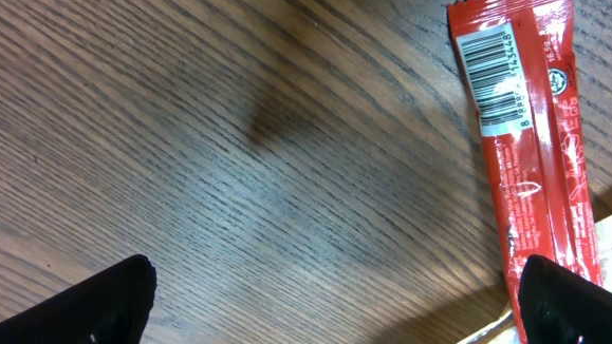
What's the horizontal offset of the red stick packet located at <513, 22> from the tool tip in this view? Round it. Right: 2 inches
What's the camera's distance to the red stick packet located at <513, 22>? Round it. 4 inches
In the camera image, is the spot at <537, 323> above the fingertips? No
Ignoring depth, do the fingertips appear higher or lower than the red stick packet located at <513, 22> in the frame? Lower
